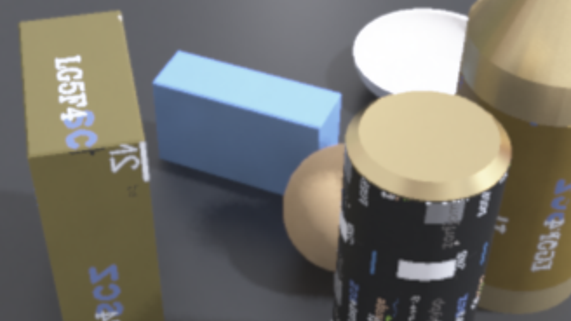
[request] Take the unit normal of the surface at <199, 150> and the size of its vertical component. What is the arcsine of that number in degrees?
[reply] 0 deg.
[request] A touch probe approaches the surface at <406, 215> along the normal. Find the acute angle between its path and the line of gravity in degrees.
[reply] 90 deg.
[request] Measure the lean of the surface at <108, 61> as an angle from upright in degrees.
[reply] 90 deg.
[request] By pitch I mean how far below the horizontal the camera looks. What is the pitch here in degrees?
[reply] 42 deg.
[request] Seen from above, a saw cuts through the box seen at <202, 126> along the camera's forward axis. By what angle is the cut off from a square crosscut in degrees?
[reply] 22 deg.
